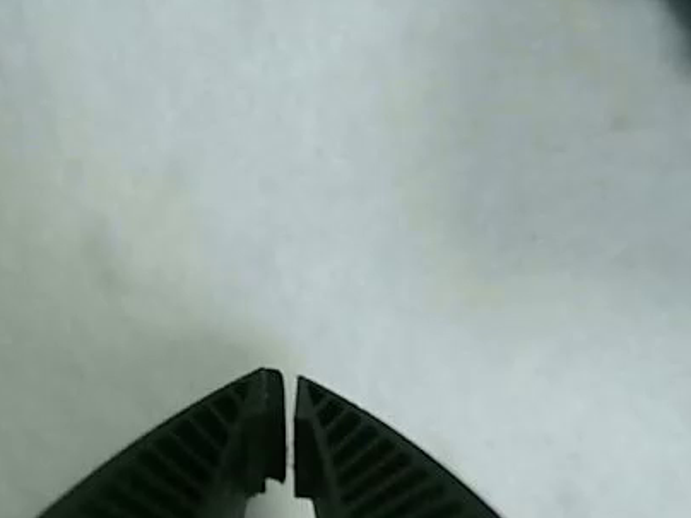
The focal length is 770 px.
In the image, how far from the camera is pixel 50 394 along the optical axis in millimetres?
133

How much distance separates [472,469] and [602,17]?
0.085 m

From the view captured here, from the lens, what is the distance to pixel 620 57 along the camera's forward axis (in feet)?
0.473

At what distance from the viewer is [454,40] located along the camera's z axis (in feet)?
0.472

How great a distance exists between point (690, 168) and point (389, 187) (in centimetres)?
5.4

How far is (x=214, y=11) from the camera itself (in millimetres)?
144

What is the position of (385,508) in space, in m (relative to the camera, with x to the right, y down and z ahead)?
(0.005, 0.031, 0.096)

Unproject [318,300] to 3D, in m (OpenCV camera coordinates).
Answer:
(-0.005, 0.007, 0.137)

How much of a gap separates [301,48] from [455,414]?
7.2cm

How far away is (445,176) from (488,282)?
2.1 cm

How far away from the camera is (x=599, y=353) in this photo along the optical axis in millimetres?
136

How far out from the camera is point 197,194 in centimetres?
13.9

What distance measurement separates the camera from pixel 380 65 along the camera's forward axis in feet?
0.469

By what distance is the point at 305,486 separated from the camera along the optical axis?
113 millimetres

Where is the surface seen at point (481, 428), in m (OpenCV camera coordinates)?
(0.024, 0.030, 0.134)

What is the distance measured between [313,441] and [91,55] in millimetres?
83

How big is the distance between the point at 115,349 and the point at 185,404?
0.052 ft

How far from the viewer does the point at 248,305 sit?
0.447 feet
